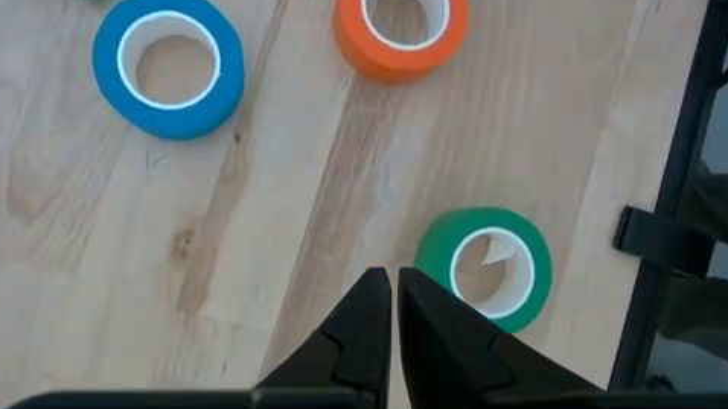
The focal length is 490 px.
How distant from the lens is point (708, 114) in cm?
28.9

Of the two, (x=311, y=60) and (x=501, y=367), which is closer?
(x=501, y=367)

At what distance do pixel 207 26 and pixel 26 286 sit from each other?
14.2 centimetres

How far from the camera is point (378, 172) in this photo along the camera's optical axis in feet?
0.817

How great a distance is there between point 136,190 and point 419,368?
7.21 inches

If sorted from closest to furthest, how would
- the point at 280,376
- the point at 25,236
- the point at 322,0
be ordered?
the point at 280,376 → the point at 25,236 → the point at 322,0

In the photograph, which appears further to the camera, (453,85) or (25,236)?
(453,85)

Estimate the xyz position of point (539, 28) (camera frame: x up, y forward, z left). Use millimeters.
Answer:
(96, 268, -95)

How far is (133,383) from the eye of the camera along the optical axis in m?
0.223

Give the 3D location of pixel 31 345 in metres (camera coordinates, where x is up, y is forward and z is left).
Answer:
(-0.064, 0.214, 0.149)

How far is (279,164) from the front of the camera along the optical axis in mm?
239

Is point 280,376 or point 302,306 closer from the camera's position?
point 280,376

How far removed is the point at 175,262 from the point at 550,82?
21.5 centimetres

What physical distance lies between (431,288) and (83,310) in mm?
191

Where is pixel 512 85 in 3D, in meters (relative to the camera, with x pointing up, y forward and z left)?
(0.063, 0.265, -0.079)

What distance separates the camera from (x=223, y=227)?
0.233 m

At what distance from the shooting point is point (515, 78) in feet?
0.870

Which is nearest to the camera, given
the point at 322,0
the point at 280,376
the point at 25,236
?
the point at 280,376

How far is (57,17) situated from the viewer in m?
0.218

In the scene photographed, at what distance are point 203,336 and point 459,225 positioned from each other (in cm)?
13.2

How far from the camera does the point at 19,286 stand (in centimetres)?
21.3

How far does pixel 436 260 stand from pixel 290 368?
177 millimetres

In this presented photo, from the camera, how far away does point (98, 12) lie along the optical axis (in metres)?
0.221
